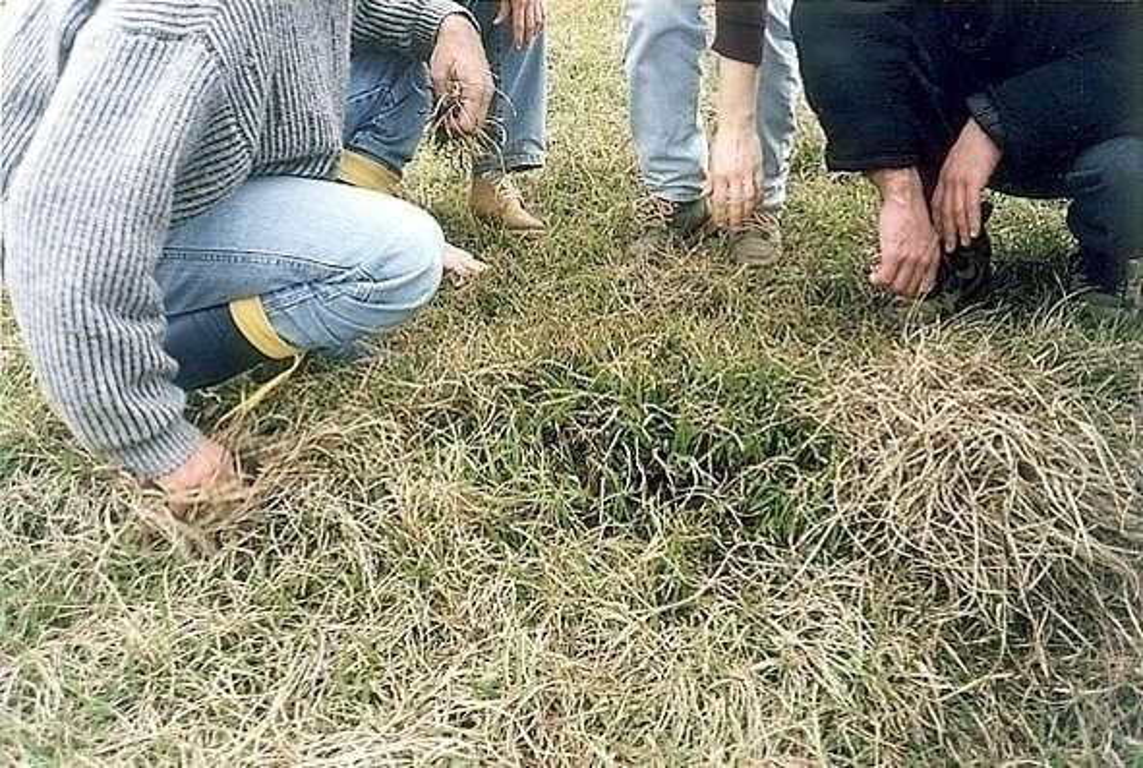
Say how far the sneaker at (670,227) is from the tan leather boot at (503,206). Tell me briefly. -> My estimate is 0.27 meters.
